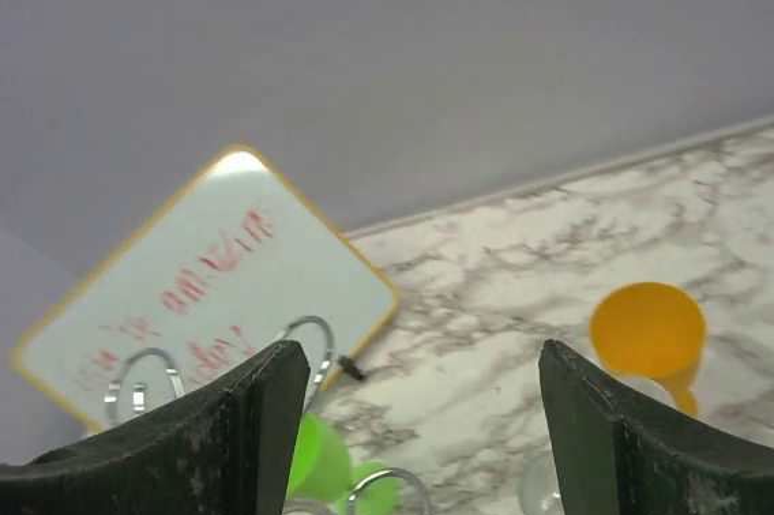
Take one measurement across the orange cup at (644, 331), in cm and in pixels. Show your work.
Real size ≈ 8.3 cm
Opposite edges: (598, 307), (699, 360)
Apparent size = √((699 − 598)² + (360 − 307)²) = 114 px
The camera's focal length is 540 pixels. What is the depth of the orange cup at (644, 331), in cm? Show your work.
Distance = focal length × real size / apparent size = 540 × 8.3 / 114 = 39.3 cm
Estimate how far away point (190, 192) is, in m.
0.61
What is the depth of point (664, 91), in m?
0.65
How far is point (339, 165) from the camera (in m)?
0.73
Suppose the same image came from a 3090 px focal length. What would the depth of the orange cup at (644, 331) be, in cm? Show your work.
Distance = focal length × real size / apparent size = 3090 × 8.3 / 114 = 225.0 cm
